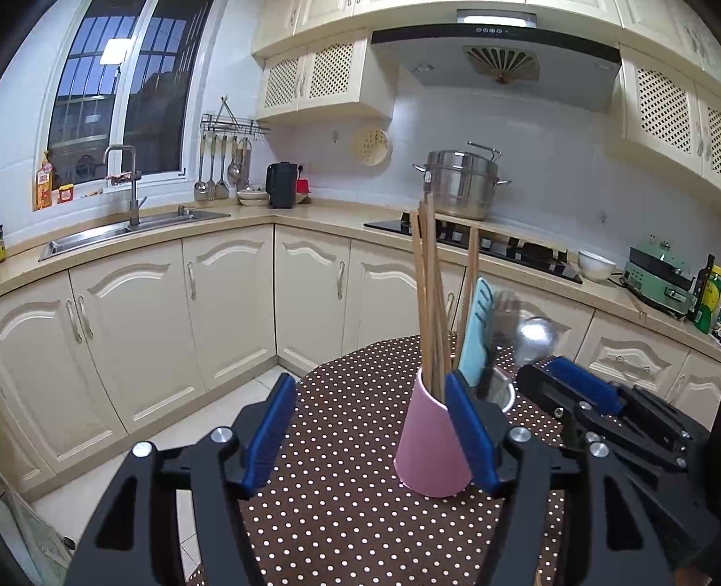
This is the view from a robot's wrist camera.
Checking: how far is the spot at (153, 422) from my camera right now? 83.1 cm
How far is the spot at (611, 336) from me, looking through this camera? 56.0 cm
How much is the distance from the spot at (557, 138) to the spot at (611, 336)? 87.2 cm
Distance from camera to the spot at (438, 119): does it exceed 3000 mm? no
